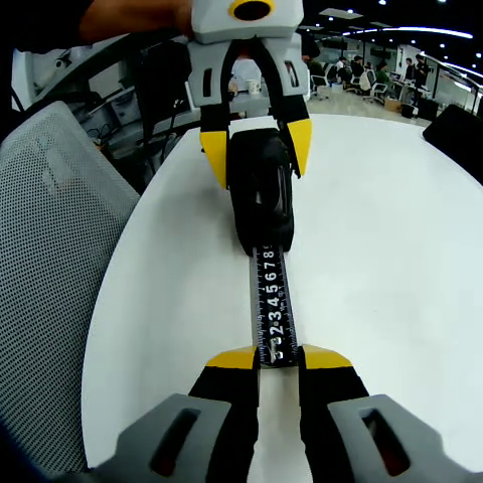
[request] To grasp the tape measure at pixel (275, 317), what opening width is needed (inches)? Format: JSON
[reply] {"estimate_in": 0.9}
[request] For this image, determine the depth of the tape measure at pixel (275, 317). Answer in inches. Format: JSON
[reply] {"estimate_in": 5.0}
